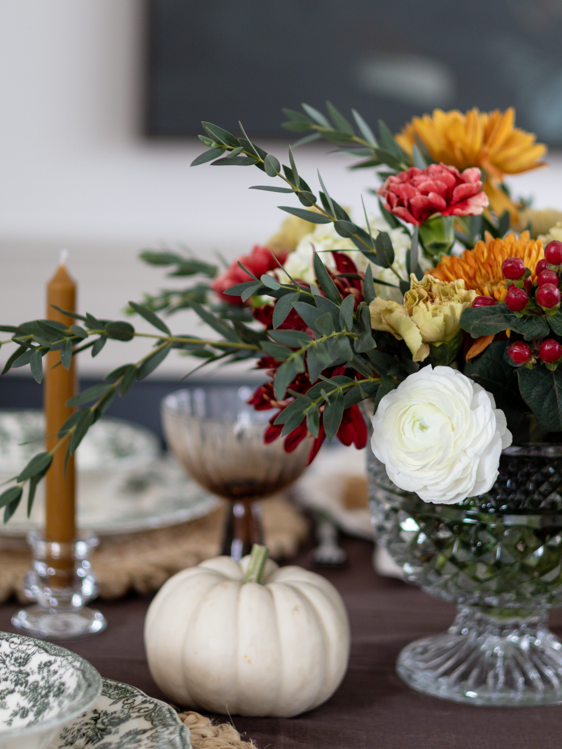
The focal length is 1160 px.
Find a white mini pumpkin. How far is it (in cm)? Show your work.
Pixel: (248, 637)
Edges: (144, 631), (348, 642)
Size in the image = √((348 − 144)² + (642 − 631)²) = 204 px
Real size ≈ 10.6 cm
Distance = focal length × real size ÷ size in the image = 1160 × 10.6 ÷ 204 = 60.3 cm
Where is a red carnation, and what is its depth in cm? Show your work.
Pixel: (434, 192)
Edges: (379, 195), (484, 192)
Size in the image = √((484 − 379)² + (195 − 192)²) = 105 px
Real size ≈ 5.4 cm
Distance = focal length × real size ÷ size in the image = 1160 × 5.4 ÷ 105 = 59.7 cm
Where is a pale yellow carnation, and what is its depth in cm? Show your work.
Pixel: (423, 314)
Edges: (375, 329), (476, 295)
Size in the image = √((476 − 375)² + (329 − 295)²) = 107 px
Real size ≈ 5.2 cm
Distance = focal length × real size ÷ size in the image = 1160 × 5.2 ÷ 107 = 56.4 cm
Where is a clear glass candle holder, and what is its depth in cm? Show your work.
Pixel: (60, 589)
Edges: (58, 638), (62, 543)
Size in the image = √((62 − 58)² + (638 − 543)²) = 95 px
Real size ≈ 5.8 cm
Distance = focal length × real size ÷ size in the image = 1160 × 5.8 ÷ 95 = 70.8 cm
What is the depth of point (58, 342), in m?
0.594
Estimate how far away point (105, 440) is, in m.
0.987
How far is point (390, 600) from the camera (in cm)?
77.9
